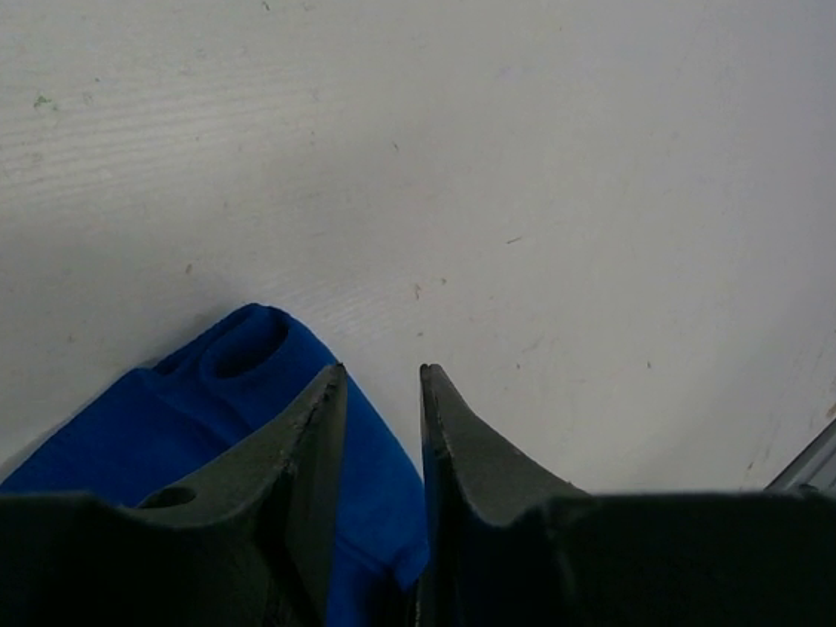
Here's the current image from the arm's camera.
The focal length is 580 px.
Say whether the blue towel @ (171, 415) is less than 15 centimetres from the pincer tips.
yes

